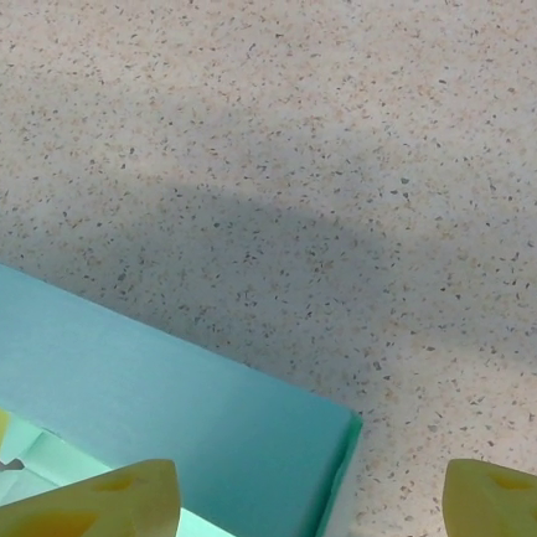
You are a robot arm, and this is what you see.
**Would taping a card over the left half of the image leave the paper box near column 142, row 386 mostly uncovered?
Options: yes | no**
no

**If this photo were placed immediately to the left of another photo, would the paper box near column 142, row 386 be closer to the join than to this photo's outer edge?
Options: no | yes**
no

